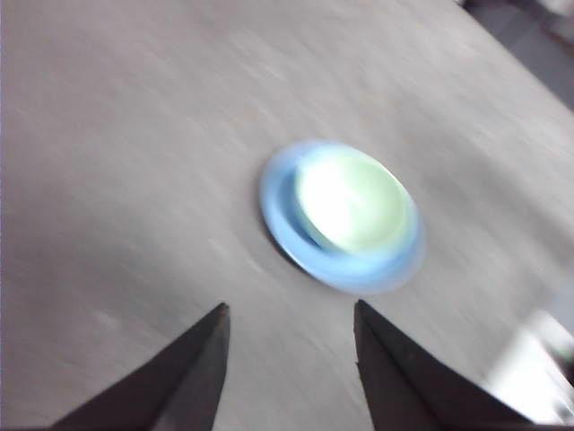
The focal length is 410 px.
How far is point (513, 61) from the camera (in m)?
0.858
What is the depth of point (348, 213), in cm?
51.5
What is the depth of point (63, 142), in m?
0.442
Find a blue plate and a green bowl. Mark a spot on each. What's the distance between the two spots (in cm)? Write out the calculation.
Blue plate: pixel (378, 271), depth ≈ 48.3 cm
Green bowl: pixel (353, 202), depth ≈ 52.4 cm
Difference across the image ≈ 8.6 cm
Depth difference = 52.4 - 48.3 = 4.1 cm
Straight-line distance = √(difference across the image² + depth difference²) = √(8.6² + 4.1²) = 9.5 cm
